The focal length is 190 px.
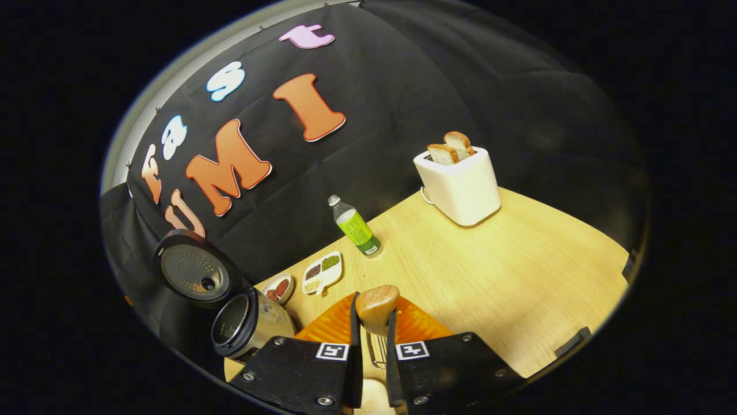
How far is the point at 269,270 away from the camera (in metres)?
0.767

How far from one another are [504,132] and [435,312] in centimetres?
69.8

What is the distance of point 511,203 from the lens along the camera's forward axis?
0.334 m

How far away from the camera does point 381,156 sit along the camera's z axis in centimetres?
63.2

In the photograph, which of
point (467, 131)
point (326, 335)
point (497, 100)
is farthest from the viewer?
point (467, 131)

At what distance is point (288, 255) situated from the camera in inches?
29.49

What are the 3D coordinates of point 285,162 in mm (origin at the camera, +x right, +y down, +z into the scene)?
(-305, -202, 589)

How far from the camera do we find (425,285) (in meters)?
0.309

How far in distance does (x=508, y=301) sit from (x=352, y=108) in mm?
714

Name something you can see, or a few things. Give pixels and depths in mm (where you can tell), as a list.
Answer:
- rice cooker (244, 331)
- small round dish (278, 286): 584 mm
- divided dish (322, 271): 524 mm
- wooden spoon (376, 306): 102 mm
- white toaster (459, 184): 311 mm
- green bottle (352, 225): 438 mm

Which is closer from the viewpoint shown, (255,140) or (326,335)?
(326,335)

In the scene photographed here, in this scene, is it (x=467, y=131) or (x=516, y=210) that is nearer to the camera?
(x=516, y=210)

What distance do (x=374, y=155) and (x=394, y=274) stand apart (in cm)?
45.5

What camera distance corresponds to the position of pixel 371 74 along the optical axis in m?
0.493

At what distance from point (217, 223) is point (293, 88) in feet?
2.379

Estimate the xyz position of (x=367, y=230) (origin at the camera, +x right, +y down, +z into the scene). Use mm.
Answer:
(-7, 52, 464)

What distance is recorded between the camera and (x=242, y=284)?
1.207ft

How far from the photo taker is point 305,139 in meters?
0.569
